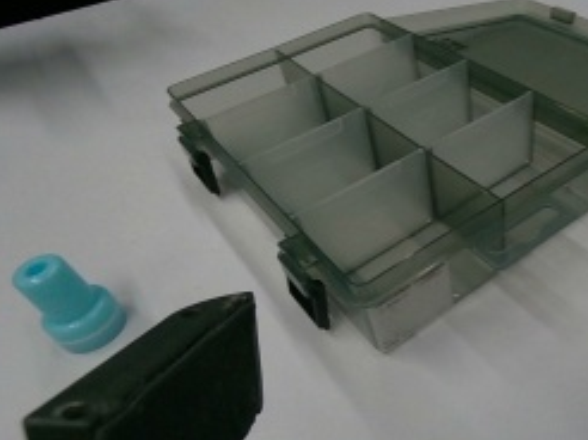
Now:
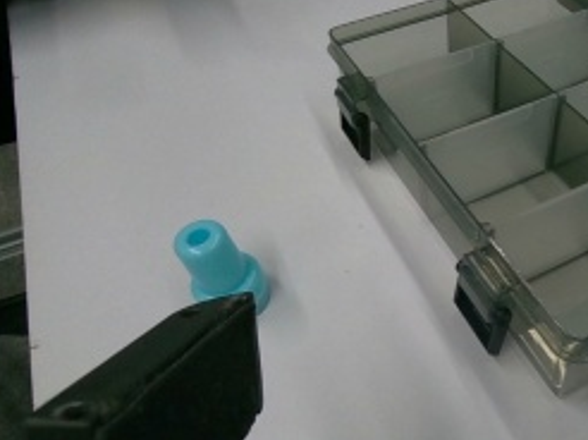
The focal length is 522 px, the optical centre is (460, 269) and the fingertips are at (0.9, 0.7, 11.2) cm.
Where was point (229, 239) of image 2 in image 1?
[70, 270]
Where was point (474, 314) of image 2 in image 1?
[299, 295]
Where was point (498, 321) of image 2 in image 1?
[313, 293]
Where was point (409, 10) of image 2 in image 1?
[242, 64]
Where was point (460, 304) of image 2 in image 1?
[293, 293]
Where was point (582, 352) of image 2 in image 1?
[374, 296]
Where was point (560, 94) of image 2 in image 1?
[365, 107]
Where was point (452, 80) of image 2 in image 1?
[283, 112]
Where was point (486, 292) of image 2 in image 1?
[299, 271]
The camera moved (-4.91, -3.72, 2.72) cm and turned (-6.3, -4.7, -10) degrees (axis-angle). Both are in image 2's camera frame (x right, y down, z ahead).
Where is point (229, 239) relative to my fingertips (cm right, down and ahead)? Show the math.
In image 1: (70, 270)
Lens distortion: small
With the camera's turn undone = (70, 270) rotated by (6.3, 4.7, 10) degrees = (139, 153)
Parallax in x = 139 − 229 = -90 px
Pixels from centre = 139 − 460 = -321 px
Depth = (focal length × move right − pixels from centre × move ahead) / parallax = (522 × (-4.91) − (-321) × 2.72) / (-90) = (-2563.02 − (-873.12)) / (-90) = -1689.9 / (-90) = 18.8 cm
Right of the camera = (x − centre x) × depth / focal length = (229 − 460) × 18.8 / 522 = -8.3 cm
Down from the camera = (y − centre y) × depth / focal length = (239 − 269) × 18.8 / 522 = -1.1 cm
From the fingertips = (right, down, depth) − fingertips = (-8.3, -1.1, 18.8) − (0.9, 0.7, 11.2) = (-9.2, -1.8, 7.6) cm
Between the fingers? no
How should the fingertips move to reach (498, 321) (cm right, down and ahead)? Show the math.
In image 1: (313, 293)
Lens distortion: small
With the camera's turn undone = (313, 293) rotated by (6.3, 4.7, 10) degrees = (361, 214)
Parallax in x = 361 − 498 = -137 px
Pixels from centre = 361 − 460 = -99 px
Depth = (focal length × move right − pixels from centre × move ahead) / parallax = (522 × (-4.91) − (-99) × 2.72) / (-137) = (-2563.02 − (-269.28)) / (-137) = -2293.74 / (-137) = 16.7 cm
Right of the camera = (x − centre x) × depth / focal length = (498 − 460) × 16.7 / 522 = 1.2 cm
Down from the camera = (y − centre y) × depth / focal length = (321 − 269) × 16.7 / 522 = 1.7 cm
From the fingertips = (right, down, depth) − fingertips = (1.2, 1.7, 16.7) − (0.9, 0.7, 11.2) = (0.3, 1.0, 5.5) cm
Between the fingers? no
